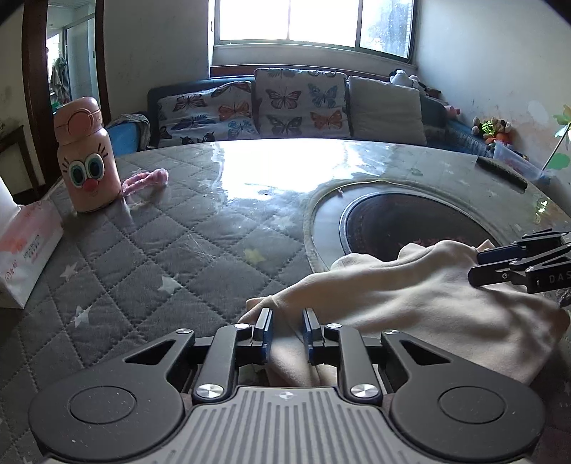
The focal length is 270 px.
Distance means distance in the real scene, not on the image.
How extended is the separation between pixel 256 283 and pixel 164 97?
1.786 meters

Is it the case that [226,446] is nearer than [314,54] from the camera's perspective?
Yes

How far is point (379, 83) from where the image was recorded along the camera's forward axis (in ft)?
5.104

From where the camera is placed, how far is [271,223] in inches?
11.11

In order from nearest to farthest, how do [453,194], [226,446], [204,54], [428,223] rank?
[226,446], [428,223], [453,194], [204,54]

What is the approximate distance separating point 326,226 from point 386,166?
9.26 inches

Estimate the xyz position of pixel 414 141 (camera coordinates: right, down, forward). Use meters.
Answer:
(0.939, -0.815, 1.690)

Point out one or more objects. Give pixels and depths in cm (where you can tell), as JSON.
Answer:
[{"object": "dark remote", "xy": [501, 172], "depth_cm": 51.3}, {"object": "round black cooktop", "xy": [403, 220], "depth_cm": 30.8}, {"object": "tissue box", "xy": [25, 250]}, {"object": "pink cartoon bottle", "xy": [87, 157], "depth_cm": 24.5}, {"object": "pink strap", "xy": [146, 178], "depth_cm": 31.4}, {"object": "cream garment", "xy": [421, 296], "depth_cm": 18.4}]

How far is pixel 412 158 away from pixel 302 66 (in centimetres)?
206.2

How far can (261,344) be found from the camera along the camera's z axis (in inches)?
4.00

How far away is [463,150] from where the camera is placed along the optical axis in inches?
65.28

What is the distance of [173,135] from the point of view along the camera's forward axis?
134.1cm

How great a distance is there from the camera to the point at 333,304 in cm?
16.8

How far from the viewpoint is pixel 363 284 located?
7.21 inches

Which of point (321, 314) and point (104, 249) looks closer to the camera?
point (321, 314)

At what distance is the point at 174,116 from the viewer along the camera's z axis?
4.599 ft

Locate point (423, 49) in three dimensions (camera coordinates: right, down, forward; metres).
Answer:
(1.458, -2.176, 1.945)

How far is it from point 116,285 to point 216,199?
0.529 feet
